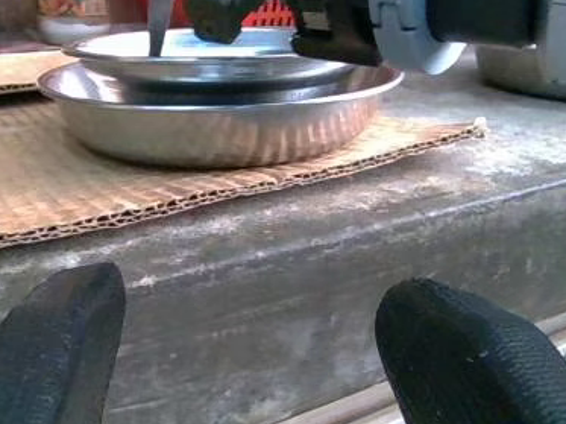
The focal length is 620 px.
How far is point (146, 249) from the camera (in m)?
0.192
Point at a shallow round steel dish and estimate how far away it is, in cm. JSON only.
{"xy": [131, 123], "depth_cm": 22.9}
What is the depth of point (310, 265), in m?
0.202
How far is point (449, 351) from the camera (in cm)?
7.9
